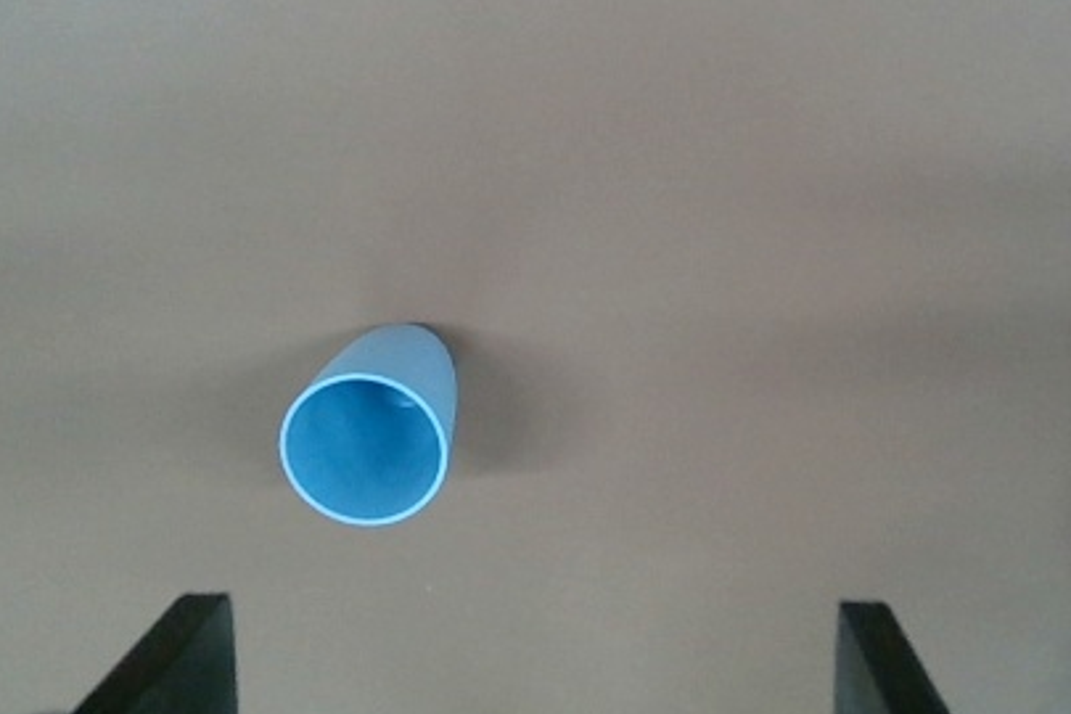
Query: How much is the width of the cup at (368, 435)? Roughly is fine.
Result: 80 millimetres
